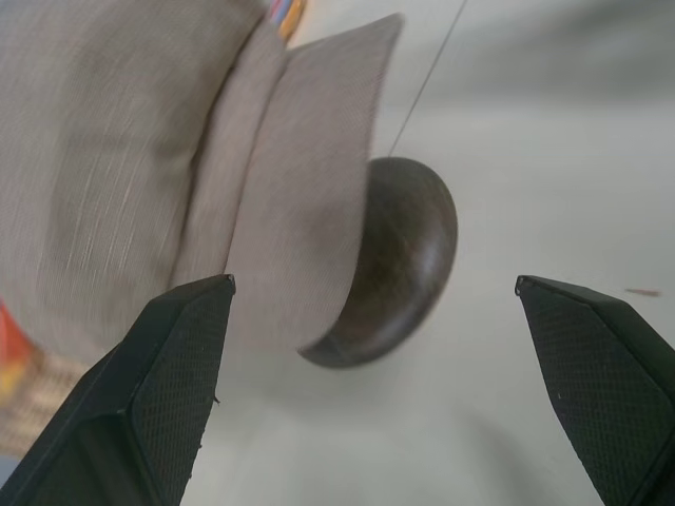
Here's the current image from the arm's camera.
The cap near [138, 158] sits 7 inches from the camera.
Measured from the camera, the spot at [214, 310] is 4 inches away.
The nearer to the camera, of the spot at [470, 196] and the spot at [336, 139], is the spot at [336, 139].
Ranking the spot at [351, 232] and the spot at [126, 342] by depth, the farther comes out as the spot at [351, 232].
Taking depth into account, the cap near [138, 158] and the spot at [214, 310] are 4 inches apart.
